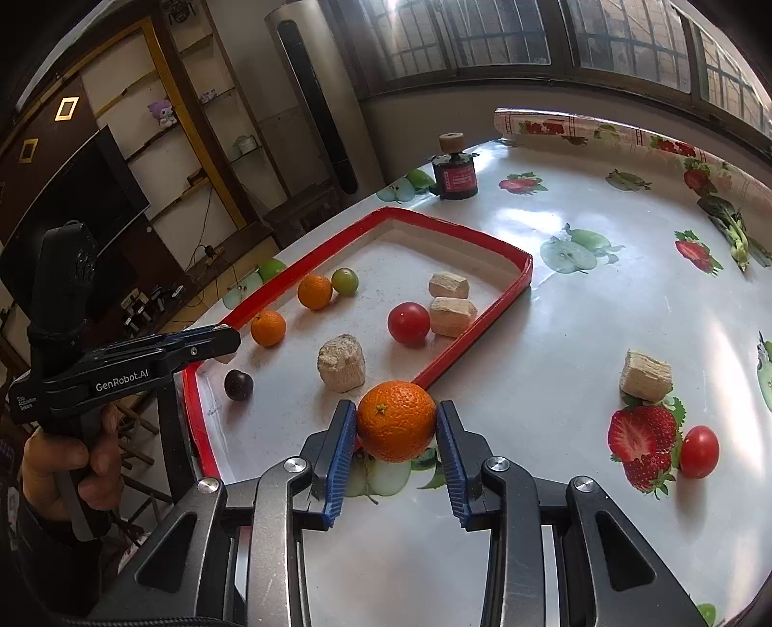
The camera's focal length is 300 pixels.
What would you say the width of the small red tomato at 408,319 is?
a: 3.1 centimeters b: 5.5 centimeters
a
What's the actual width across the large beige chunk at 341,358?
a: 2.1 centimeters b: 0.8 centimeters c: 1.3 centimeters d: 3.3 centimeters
d
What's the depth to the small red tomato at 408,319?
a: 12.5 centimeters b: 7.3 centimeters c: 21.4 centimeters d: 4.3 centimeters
c
